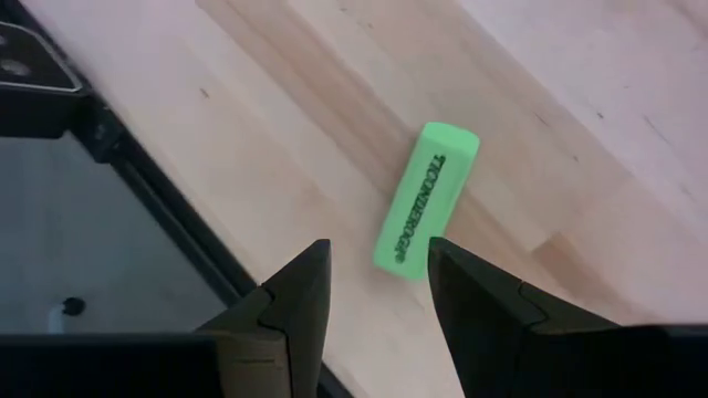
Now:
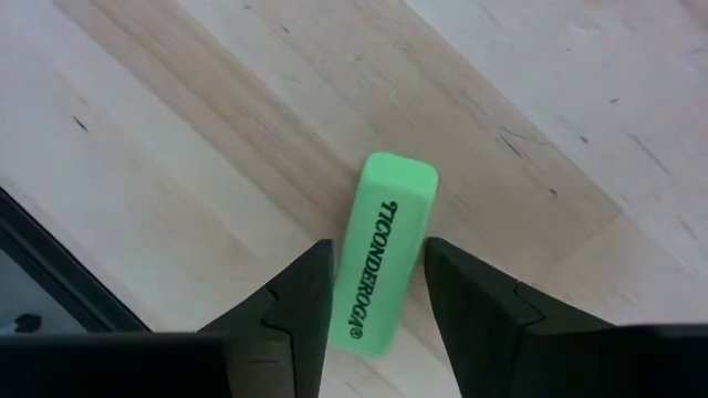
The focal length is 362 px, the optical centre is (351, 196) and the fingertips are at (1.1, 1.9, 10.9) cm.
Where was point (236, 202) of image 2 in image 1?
[316, 155]
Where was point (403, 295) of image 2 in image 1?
[443, 229]
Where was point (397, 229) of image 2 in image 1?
[443, 177]
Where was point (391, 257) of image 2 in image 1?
[435, 198]
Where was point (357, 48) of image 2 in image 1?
[426, 42]
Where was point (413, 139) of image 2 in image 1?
[462, 113]
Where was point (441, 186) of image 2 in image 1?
[482, 148]
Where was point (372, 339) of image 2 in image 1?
[412, 265]
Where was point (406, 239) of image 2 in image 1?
[450, 185]
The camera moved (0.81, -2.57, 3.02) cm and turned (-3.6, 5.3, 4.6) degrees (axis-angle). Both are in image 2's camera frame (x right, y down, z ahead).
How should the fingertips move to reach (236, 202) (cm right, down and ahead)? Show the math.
Same point in image 1: (316, 155)
Lens distortion: small
Without the rotation = (316, 155) rotated by (3.6, -5.3, -4.6) degrees = (277, 135)
Shift in y = 135 - 202 = -67 px
Pixels from centre = 135 - 196 = -61 px
Depth = (focal length * move down - pixels from centre * move ahead) / shift = (362 * (-2.57) - (-61) * 3.02) / (-67) = (-930.34 - (-184.22)) / (-67) = -746.12 / (-67) = 11.1 cm
Right of the camera = (x - centre x) * depth / focal length = (236 - 351) * 11.1 / 362 = -3.5 cm
Down from the camera = (y - centre y) * depth / focal length = (202 - 196) * 11.1 / 362 = 0.2 cm
From the fingertips = (right, down, depth) - fingertips = (-3.5, 0.2, 11.1) - (1.1, 1.9, 10.9) = (-4.6, -1.7, 0.2) cm
Between the fingers? maybe
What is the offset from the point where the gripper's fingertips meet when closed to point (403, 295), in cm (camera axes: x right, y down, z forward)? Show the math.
Same point in image 1: (443, 229)
Lens distortion: small
Without the rotation = (443, 229) rotated by (3.6, -5.3, -4.6) degrees = (409, 200)
Shift in y = 200 - 295 = -95 px
Pixels from centre = 200 - 196 = 4 px
Depth = (focal length * move down - pixels from centre * move ahead) / shift = (362 * (-2.57) - 4 * 3.02) / (-95) = (-930.34 - 12.08) / (-95) = -942.42 / (-95) = 9.9 cm
Right of the camera = (x - centre x) * depth / focal length = (403 - 351) * 9.9 / 362 = 1.4 cm
Down from the camera = (y - centre y) * depth / focal length = (295 - 196) * 9.9 / 362 = 2.7 cm
From the fingertips = (right, down, depth) - fingertips = (1.4, 2.7, 9.9) - (1.1, 1.9, 10.9) = (0.3, 0.8, -1.0) cm
Between the fingers? yes
